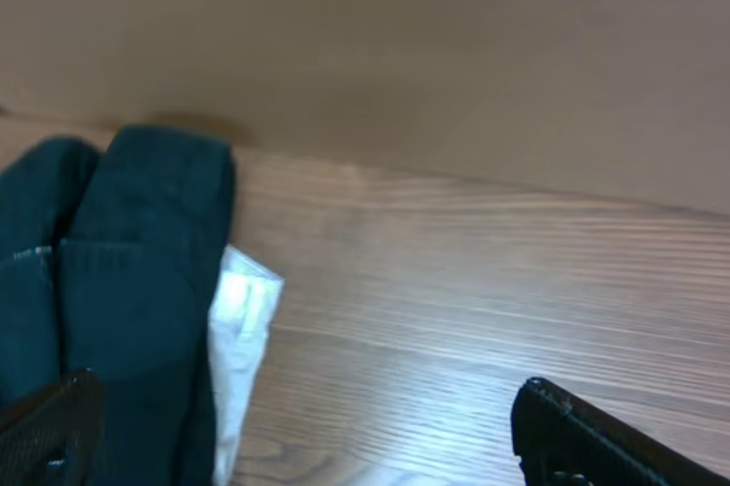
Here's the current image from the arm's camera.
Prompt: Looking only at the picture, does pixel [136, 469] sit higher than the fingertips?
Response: no

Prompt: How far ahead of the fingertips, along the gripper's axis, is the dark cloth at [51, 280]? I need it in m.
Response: approximately 0.194 meters

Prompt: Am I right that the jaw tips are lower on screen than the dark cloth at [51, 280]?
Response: yes

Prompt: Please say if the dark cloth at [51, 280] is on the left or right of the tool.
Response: left

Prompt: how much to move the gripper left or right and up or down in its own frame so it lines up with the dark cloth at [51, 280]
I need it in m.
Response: 0.177 meters left and 0.095 meters down

